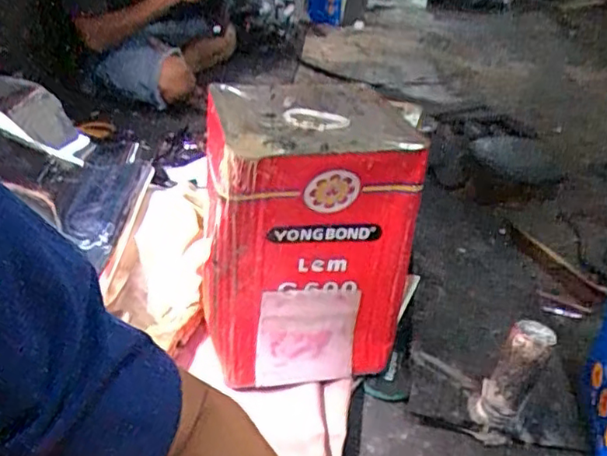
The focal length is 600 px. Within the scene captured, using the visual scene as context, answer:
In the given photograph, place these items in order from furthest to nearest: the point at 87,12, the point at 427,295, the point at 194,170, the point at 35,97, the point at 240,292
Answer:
the point at 87,12, the point at 194,170, the point at 35,97, the point at 427,295, the point at 240,292

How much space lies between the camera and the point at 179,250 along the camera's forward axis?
1.015 metres

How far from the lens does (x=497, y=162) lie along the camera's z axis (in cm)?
142.0

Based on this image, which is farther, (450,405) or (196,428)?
(450,405)

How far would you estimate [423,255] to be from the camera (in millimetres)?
1022

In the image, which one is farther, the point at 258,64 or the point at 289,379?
the point at 258,64

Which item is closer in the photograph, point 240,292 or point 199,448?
point 199,448

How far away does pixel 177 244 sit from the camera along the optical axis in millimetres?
1021

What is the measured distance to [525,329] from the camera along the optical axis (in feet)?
2.400

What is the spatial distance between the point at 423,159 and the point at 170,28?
1807 millimetres

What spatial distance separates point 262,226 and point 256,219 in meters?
0.016

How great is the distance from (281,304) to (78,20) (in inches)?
47.16

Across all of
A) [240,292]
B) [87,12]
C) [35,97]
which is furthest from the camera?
[87,12]

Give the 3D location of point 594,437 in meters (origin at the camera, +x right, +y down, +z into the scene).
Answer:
(0.379, 0.273, 0.784)

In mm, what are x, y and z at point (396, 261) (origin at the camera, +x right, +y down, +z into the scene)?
(124, 44, 799)

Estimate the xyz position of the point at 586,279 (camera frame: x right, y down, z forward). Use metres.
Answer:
(0.527, 0.096, 1.119)

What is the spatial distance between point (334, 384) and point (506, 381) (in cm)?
22.8

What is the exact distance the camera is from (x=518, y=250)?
3.835 ft

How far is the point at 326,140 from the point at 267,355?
0.999 ft

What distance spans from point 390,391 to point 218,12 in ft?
5.352

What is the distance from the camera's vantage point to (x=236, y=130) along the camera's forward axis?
717 millimetres

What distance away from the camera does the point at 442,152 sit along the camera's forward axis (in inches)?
56.11

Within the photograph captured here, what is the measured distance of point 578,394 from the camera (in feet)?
2.752
